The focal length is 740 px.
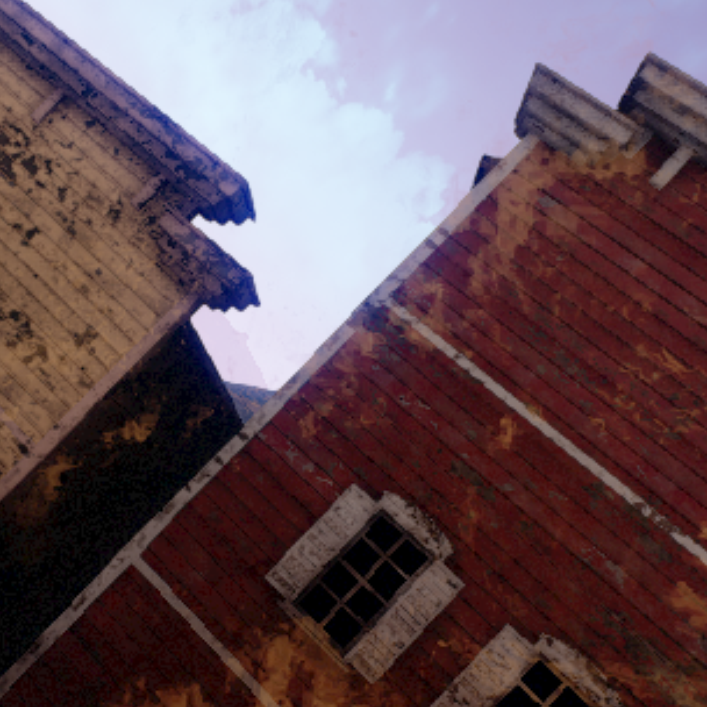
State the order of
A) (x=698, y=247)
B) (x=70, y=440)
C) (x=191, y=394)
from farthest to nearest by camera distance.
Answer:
(x=191, y=394) > (x=698, y=247) > (x=70, y=440)

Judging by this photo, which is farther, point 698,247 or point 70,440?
point 698,247

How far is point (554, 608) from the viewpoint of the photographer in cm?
770

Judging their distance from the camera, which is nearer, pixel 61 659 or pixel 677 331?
pixel 61 659

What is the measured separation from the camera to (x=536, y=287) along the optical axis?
8746mm

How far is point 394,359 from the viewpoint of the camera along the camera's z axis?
27.7 feet

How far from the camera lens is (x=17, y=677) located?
722cm

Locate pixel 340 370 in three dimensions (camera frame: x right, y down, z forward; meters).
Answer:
(-0.21, 0.22, 8.40)

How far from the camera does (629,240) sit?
8924 millimetres

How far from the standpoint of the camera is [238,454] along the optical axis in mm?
8071

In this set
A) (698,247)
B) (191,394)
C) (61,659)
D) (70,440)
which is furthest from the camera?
(191,394)

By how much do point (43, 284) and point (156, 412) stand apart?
2369 mm

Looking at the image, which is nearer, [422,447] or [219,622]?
[219,622]

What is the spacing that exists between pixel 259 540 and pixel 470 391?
2.77m

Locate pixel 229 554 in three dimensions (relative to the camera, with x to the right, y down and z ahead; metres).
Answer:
(-1.36, 2.17, 7.74)

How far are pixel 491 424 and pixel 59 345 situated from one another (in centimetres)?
492

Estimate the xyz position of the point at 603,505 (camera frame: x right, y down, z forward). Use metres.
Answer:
(2.41, 1.57, 8.03)

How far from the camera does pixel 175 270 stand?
8490 millimetres

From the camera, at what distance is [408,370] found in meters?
8.41

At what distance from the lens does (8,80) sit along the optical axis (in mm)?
9394

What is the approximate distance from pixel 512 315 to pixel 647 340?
4.46 feet

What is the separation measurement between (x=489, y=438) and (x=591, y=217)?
276 centimetres

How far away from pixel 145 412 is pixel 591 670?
230 inches
